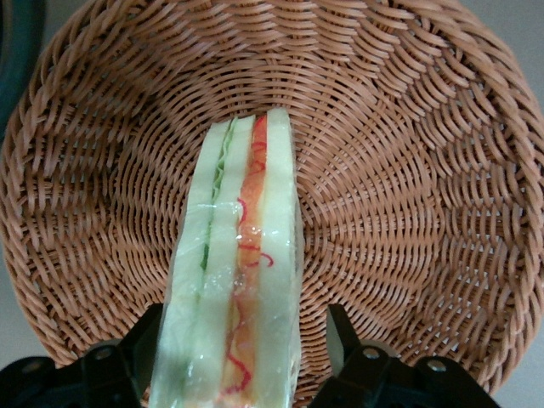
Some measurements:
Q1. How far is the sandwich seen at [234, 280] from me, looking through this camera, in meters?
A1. 0.126 m

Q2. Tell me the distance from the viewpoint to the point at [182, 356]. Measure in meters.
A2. 0.114 m

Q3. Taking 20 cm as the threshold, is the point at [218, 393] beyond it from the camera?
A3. no

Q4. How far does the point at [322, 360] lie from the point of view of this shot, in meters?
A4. 0.227 m

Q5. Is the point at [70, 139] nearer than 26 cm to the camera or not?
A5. yes

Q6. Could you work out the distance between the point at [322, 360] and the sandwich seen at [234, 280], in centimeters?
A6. 13.6 cm

